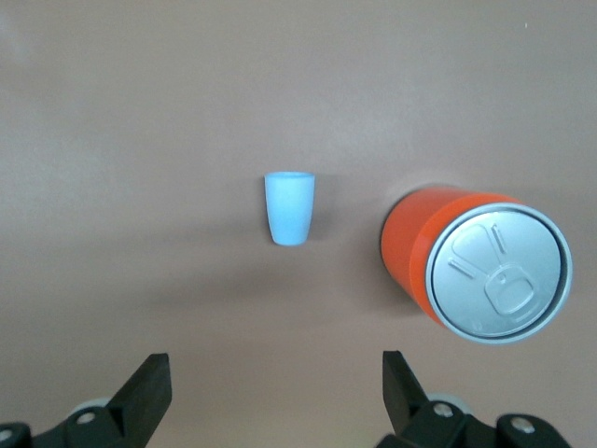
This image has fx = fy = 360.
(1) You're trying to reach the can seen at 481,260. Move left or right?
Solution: The answer is right.
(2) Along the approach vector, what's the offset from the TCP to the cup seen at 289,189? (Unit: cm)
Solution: Approx. 37.3 cm.
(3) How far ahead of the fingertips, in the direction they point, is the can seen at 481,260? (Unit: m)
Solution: It's 0.235 m.
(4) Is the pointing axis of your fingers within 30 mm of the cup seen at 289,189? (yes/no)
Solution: No.
